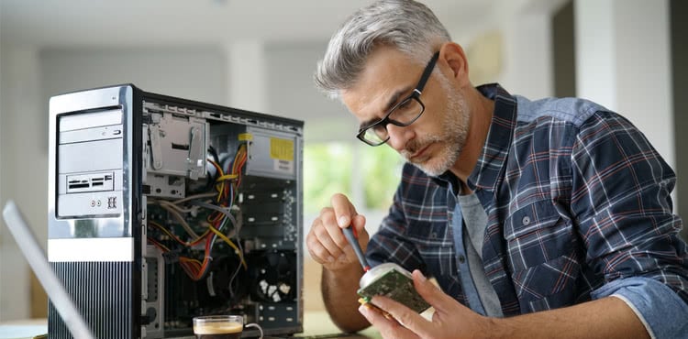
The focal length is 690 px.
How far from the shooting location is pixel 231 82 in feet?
23.5

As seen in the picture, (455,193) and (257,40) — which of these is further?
(257,40)

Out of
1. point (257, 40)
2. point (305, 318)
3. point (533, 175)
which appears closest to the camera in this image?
point (533, 175)

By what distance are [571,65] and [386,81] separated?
174 inches

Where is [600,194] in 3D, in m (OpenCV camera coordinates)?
(0.45, 0.04, 1.21)

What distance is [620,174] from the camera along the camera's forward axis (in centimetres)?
120

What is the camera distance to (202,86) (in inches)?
290

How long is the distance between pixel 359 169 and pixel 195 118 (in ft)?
20.0

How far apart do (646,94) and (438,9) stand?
111 inches

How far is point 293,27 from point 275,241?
5357mm

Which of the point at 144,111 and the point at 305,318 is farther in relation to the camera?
the point at 305,318

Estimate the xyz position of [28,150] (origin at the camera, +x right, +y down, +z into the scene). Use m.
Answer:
(-3.13, -0.19, 6.85)

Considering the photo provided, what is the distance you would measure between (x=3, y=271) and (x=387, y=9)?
6.00 m

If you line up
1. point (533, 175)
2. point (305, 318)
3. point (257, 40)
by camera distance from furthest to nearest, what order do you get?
point (257, 40) > point (305, 318) > point (533, 175)

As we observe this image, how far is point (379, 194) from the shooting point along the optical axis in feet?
24.4

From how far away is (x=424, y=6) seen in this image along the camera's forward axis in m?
1.47

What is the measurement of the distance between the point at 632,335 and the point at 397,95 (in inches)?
24.1

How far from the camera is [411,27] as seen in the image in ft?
4.65

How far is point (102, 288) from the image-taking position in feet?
3.87

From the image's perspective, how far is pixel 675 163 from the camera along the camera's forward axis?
138 inches

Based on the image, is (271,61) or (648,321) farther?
(271,61)

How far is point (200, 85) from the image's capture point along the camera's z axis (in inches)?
290

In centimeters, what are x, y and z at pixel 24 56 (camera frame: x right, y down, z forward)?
(-320, -113, 691)
